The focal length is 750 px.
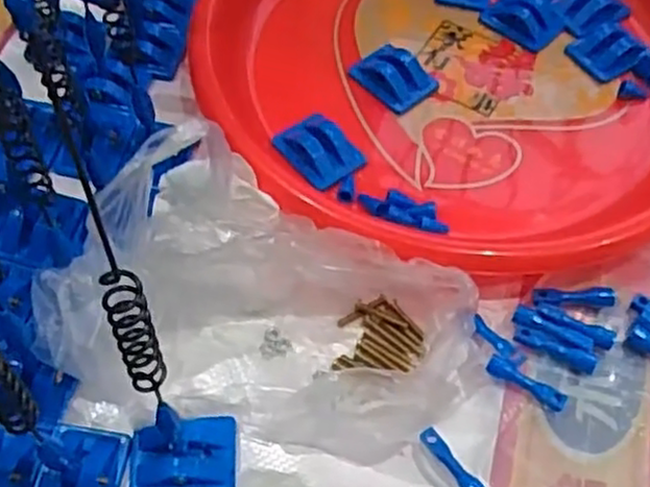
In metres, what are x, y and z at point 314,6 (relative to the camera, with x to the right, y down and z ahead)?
(-0.007, -0.149, 0.469)

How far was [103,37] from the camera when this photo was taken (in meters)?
0.435

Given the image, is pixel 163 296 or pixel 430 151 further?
pixel 430 151

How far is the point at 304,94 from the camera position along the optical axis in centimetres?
43.2

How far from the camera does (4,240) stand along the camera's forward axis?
0.373 metres

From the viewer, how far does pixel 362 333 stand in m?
0.353

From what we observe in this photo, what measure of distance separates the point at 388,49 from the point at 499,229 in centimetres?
13.5

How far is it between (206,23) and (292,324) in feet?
0.604

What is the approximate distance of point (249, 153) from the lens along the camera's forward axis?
0.382 m

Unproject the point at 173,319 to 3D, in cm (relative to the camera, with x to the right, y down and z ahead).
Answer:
(-6.9, 3.5, 33.9)

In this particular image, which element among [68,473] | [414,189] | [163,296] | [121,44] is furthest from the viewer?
[121,44]

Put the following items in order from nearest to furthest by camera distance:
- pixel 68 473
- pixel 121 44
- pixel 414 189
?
pixel 68 473
pixel 414 189
pixel 121 44

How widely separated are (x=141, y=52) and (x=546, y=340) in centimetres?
27.7

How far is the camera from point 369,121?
1.392 ft

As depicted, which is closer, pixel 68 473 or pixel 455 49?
pixel 68 473

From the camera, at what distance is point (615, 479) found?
320 millimetres

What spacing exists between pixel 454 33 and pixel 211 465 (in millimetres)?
295

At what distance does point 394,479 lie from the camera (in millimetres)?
321

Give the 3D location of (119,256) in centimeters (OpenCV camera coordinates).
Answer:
(-8.6, 0.5, 31.2)

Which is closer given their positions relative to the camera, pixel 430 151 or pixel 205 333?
pixel 205 333

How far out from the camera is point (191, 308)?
345 millimetres

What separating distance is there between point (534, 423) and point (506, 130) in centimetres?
16.6

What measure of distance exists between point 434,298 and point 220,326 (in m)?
0.102
